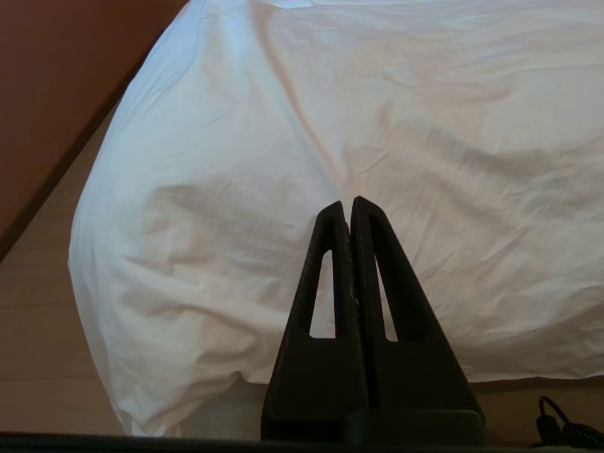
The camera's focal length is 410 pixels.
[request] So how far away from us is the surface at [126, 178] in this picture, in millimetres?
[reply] Roughly 400 mm.
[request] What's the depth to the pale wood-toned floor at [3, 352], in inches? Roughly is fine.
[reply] Roughly 37 in.
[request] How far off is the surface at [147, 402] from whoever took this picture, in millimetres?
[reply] Roughly 365 mm.
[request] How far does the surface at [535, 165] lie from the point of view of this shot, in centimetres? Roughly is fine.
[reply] Roughly 35 cm.
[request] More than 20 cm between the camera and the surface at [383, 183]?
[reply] Yep.
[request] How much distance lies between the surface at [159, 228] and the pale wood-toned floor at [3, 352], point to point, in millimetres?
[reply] Roughly 825 mm.
